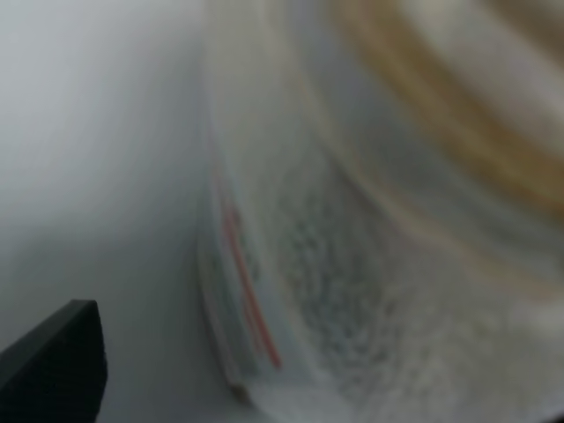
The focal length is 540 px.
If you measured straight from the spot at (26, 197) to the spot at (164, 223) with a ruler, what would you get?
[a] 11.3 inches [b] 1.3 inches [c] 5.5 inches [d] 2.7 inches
b
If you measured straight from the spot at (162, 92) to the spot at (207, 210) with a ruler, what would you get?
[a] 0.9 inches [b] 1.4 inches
b
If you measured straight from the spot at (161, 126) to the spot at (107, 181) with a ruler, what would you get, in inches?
0.8 inches
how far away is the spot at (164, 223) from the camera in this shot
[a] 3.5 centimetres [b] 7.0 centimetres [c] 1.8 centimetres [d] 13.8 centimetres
d
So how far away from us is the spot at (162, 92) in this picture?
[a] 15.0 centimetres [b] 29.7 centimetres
a
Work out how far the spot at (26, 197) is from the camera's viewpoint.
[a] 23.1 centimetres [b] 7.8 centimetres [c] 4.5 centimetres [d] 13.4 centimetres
d
